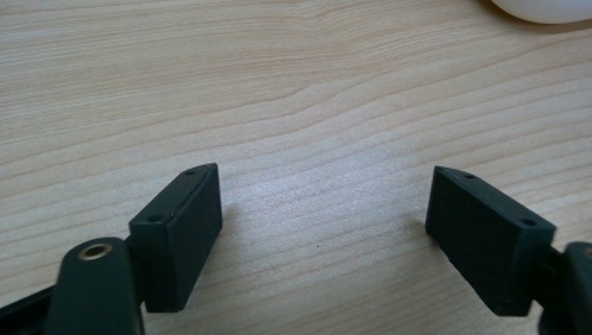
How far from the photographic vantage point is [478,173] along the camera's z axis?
0.116 metres

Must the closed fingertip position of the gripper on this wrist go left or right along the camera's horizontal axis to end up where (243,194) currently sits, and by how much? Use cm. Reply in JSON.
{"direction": "left", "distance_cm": 2.9}

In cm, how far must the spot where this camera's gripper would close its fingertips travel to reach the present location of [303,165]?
1.1

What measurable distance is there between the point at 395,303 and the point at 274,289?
3.8cm

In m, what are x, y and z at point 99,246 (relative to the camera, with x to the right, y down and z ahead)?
(-0.041, 0.016, 0.063)

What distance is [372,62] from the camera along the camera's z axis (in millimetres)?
143

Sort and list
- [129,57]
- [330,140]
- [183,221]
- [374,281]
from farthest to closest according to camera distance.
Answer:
[129,57] → [330,140] → [374,281] → [183,221]

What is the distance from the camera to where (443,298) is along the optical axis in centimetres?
9.5

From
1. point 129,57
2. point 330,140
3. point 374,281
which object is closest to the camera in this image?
point 374,281

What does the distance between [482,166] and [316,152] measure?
0.213 ft

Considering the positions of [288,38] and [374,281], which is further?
[288,38]

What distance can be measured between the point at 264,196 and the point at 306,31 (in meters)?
0.091

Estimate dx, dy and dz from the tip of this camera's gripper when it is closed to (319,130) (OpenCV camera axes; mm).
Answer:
(0, -23, 11)

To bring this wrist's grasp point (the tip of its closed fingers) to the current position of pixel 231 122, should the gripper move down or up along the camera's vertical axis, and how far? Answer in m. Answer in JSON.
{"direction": "up", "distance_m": 0.027}

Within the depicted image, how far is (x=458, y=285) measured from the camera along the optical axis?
0.319ft

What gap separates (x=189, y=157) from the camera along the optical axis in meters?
0.119

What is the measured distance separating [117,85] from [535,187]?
177 mm

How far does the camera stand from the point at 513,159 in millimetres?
119

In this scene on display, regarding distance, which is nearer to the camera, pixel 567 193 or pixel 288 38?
pixel 567 193

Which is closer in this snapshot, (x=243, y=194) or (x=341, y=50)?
(x=243, y=194)

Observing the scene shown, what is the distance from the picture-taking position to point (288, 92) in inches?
5.27

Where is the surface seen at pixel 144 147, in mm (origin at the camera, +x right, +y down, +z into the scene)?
(-61, -8, 121)

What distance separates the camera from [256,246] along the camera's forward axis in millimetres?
103

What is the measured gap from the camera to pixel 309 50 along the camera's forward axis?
0.481 ft

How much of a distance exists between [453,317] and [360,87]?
0.312 feet

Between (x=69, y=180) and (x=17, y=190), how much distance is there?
0.018 meters

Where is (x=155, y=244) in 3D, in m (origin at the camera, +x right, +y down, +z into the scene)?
(-0.029, 0.016, 0.062)
